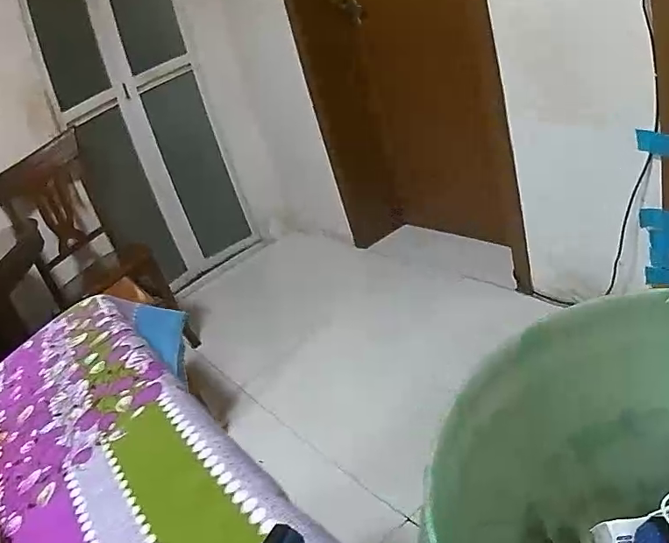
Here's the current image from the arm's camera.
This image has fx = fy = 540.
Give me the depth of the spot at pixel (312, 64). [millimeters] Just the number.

1991

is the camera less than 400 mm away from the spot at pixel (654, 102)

No.

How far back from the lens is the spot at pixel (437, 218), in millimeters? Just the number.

2199

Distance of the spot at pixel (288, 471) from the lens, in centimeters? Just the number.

130.6

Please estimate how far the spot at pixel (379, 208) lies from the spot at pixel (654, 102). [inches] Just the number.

55.5

